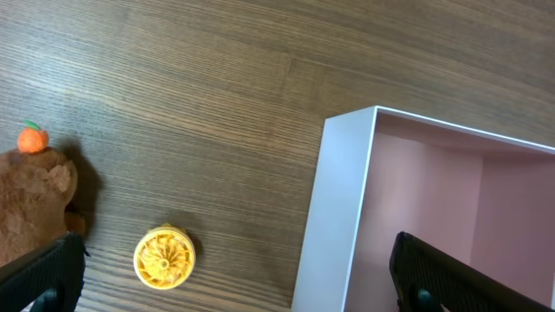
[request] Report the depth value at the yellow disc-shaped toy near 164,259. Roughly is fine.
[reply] 27 cm.
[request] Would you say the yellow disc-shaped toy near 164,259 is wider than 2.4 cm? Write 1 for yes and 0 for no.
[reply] 1
